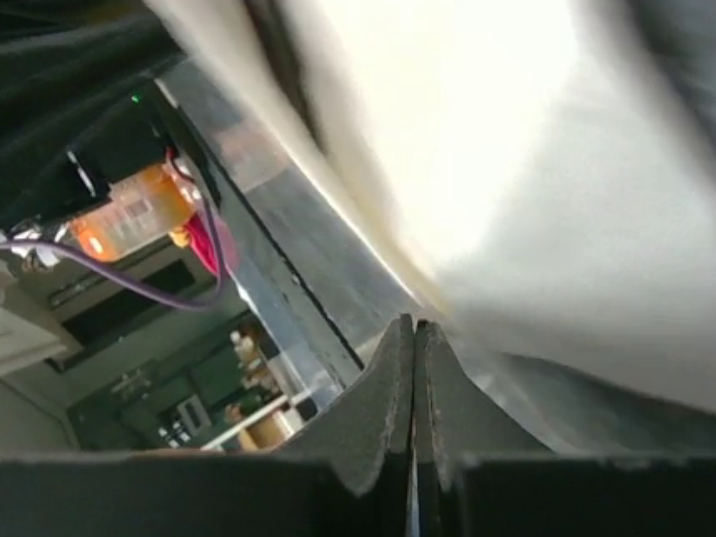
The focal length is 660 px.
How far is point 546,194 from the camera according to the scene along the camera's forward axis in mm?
83

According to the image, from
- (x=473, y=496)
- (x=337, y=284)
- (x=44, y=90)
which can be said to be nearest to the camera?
(x=473, y=496)

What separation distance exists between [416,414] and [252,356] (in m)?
5.385

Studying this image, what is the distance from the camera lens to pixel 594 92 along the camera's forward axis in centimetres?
6.4

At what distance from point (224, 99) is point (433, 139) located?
0.201 metres

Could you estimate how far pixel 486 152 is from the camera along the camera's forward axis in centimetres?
9.1

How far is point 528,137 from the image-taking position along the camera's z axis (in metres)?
0.079

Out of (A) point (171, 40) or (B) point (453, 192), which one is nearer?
(B) point (453, 192)

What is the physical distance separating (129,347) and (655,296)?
584.4 cm

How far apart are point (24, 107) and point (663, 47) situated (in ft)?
0.628

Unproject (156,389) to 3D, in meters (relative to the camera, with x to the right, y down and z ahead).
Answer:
(-1.580, 0.952, 5.356)

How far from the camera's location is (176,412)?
5.211m

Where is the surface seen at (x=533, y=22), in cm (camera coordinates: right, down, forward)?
(1.8, -2.6, 6.6)

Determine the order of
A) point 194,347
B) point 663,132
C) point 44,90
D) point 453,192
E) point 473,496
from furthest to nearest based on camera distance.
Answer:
point 194,347 → point 44,90 → point 453,192 → point 663,132 → point 473,496

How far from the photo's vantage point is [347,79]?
12.8cm

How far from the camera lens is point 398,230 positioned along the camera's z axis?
14.3 centimetres

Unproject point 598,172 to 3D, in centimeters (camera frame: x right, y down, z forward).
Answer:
(2.7, -1.1, 7.1)

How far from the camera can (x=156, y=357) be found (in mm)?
5563

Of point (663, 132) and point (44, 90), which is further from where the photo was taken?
point (44, 90)

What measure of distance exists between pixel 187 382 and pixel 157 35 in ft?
17.653

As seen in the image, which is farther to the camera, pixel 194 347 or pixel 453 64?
pixel 194 347

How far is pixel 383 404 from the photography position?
96mm
